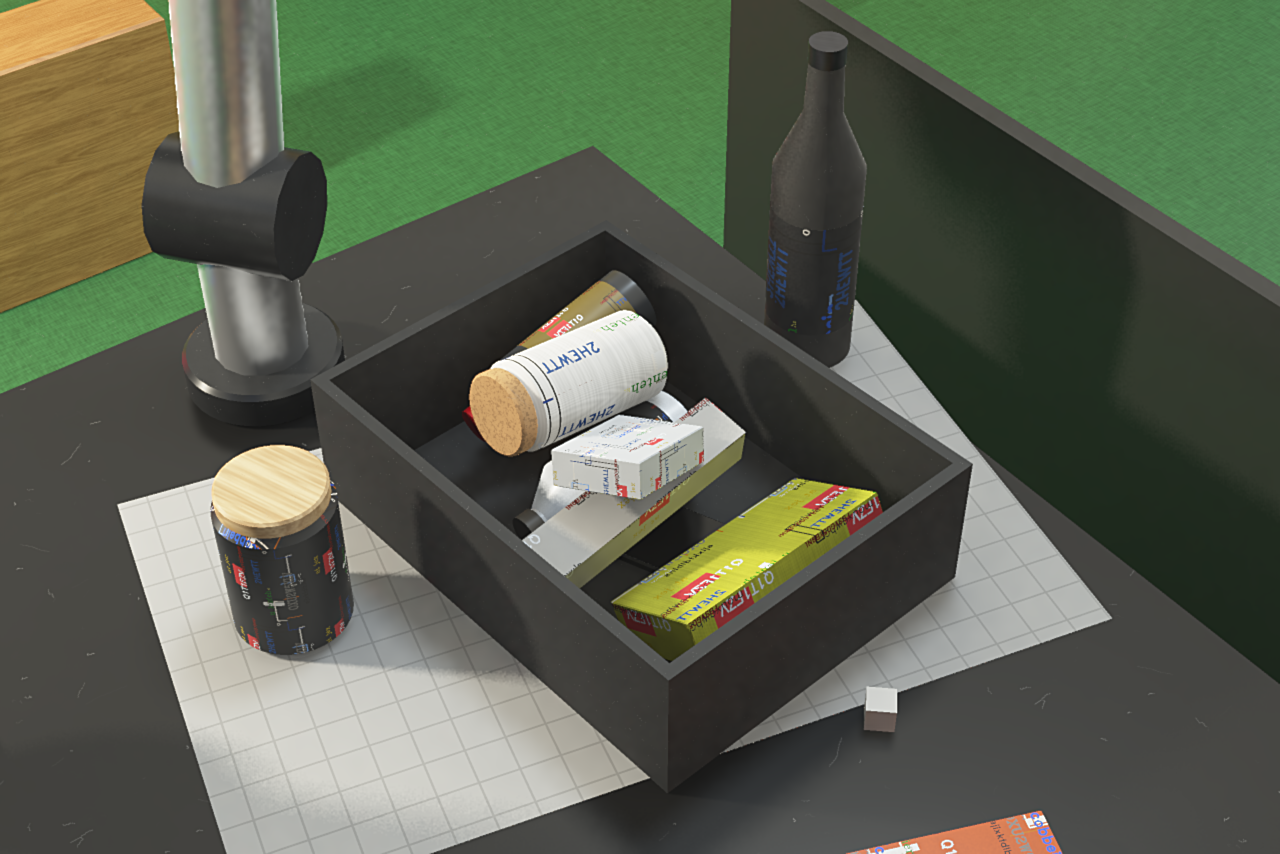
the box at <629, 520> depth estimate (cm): 139
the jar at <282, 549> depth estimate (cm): 133
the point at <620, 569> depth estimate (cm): 147
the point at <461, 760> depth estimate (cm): 134
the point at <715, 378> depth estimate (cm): 157
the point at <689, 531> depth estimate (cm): 149
